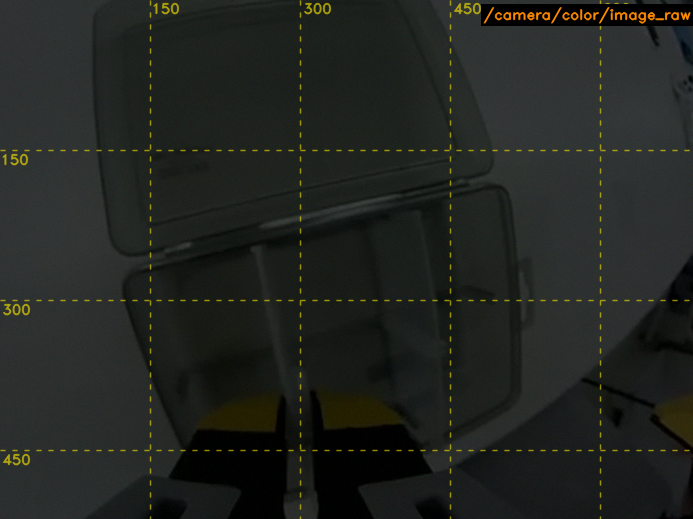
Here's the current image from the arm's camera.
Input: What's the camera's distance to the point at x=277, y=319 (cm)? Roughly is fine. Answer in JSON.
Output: {"estimate_cm": 16}
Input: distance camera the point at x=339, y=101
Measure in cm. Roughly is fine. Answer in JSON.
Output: {"estimate_cm": 14}
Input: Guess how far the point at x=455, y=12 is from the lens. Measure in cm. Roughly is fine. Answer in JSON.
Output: {"estimate_cm": 18}
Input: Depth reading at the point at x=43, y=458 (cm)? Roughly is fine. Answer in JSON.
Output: {"estimate_cm": 13}
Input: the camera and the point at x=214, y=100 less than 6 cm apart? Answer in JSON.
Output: {"estimate": false}
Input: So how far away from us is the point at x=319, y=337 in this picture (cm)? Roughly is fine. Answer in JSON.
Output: {"estimate_cm": 18}
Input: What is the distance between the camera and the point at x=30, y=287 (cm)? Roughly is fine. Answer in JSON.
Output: {"estimate_cm": 12}
